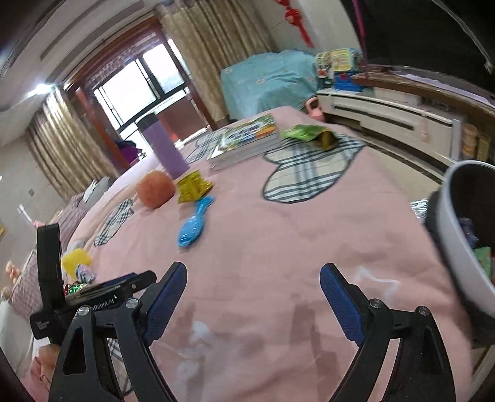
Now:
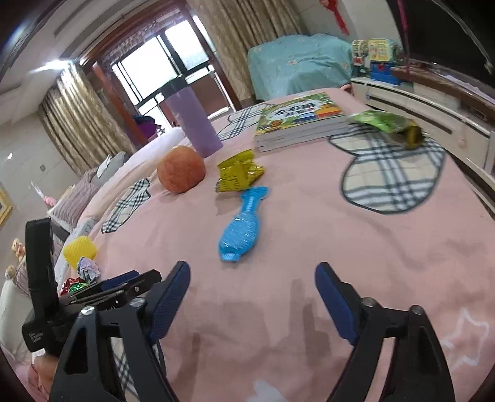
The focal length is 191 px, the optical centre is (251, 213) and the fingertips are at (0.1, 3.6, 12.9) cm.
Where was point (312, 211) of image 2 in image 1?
[239, 209]
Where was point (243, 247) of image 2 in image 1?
[191, 237]
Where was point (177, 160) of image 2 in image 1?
[152, 182]
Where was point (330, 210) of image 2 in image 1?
[251, 207]
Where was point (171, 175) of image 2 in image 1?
[148, 194]
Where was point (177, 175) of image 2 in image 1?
[152, 194]
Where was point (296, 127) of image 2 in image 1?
[239, 148]
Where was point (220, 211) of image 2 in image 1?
[182, 217]
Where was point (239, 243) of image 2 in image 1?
[189, 234]
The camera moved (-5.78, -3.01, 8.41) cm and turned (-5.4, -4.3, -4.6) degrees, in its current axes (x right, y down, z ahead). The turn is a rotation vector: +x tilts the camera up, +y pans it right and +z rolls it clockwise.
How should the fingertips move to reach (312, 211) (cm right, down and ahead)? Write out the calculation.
Same point in image 1: (239, 209)
Lens distortion: small
Corrected for the turn = (239, 209) rotated by (5.4, 4.3, 4.6) degrees = (254, 191)
Disparity in x = 254 - 312 = -58 px
Pixels from centre = 254 - 251 = 3 px
Depth = (focal length * move right - pixels from centre * move ahead) / disparity = (191 * (-5.78) - 3 * 8.41) / (-58) = (-1103.98 - 25.23) / (-58) = -1129.21 / (-58) = 19.5 cm
Right of the camera ~ 6.5 cm
Down from the camera ~ -0.1 cm
From the fingertips = (right, down, depth) - fingertips = (6.5, -0.1, 19.5) - (0.1, 3.6, 12.9) = (6.4, -3.7, 6.6) cm
Between the fingers? no
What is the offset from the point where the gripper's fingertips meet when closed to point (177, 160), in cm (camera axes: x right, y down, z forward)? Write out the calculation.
Same point in image 1: (152, 182)
Lens distortion: too large to triangulate
Depth ~ 31.2 cm
Right of the camera ~ -13.1 cm
Down from the camera ~ -9.3 cm
From the fingertips = (right, down, depth) - fingertips = (-13.1, -9.3, 31.2) - (0.1, 3.6, 12.9) = (-13.2, -12.9, 18.3) cm
Between the fingers? no
